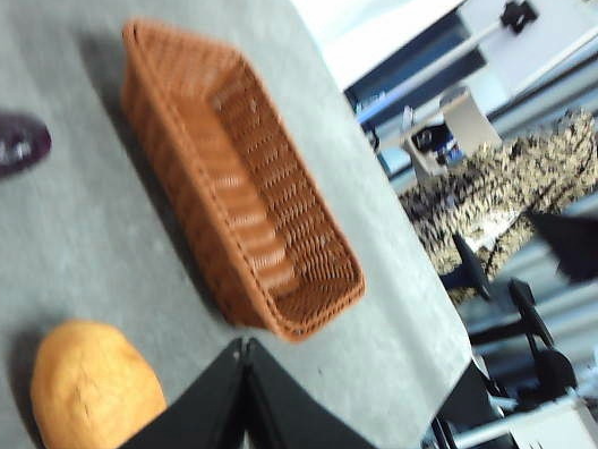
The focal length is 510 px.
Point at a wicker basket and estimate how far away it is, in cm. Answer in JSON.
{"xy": [279, 267], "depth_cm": 50.0}
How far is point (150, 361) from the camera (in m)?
0.350
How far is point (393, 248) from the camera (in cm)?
80.1
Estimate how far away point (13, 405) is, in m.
0.271
